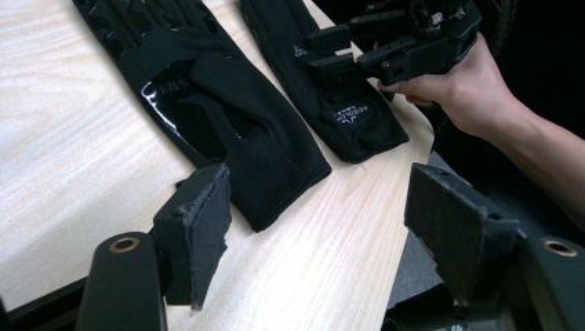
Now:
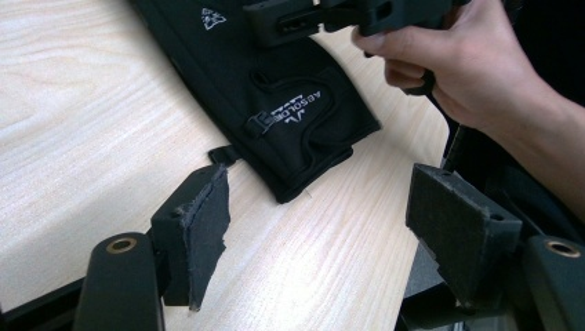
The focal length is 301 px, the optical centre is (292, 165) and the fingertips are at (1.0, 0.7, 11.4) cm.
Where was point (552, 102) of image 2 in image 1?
[525, 122]
